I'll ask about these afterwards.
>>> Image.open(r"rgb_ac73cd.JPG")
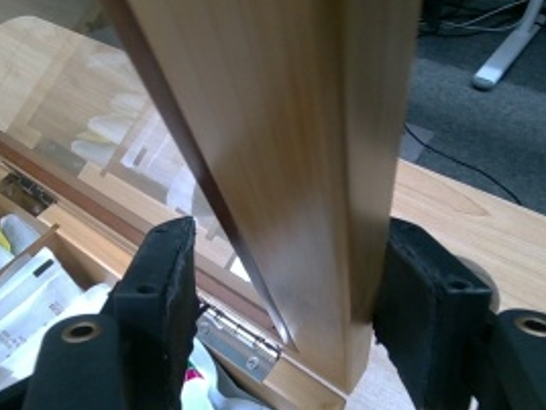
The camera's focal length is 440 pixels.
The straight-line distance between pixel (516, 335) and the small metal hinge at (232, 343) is 11.9 cm.
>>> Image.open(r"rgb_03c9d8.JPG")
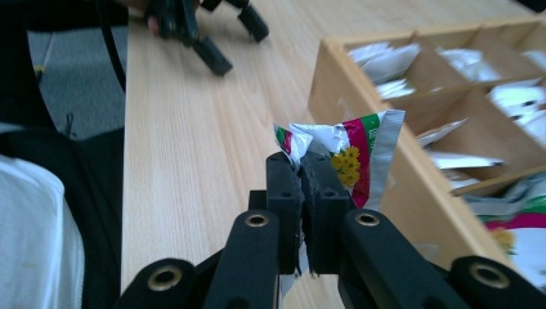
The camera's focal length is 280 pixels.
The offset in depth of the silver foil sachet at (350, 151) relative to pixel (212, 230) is -9.1 cm.
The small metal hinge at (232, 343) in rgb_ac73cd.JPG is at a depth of 16.6 cm.
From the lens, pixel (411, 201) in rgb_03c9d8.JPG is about 15.6 cm away.
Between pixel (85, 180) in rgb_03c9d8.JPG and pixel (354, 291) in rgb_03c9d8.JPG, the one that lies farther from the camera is pixel (85, 180) in rgb_03c9d8.JPG.
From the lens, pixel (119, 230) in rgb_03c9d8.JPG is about 25.3 cm away.
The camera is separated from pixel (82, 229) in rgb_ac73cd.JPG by 20.2 cm.
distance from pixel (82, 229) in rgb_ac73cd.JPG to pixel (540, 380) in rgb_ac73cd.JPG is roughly 19.1 cm
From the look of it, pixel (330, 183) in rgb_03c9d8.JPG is 8.0 cm from the camera.
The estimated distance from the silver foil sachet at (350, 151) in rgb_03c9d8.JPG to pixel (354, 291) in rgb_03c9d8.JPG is 5.2 cm.
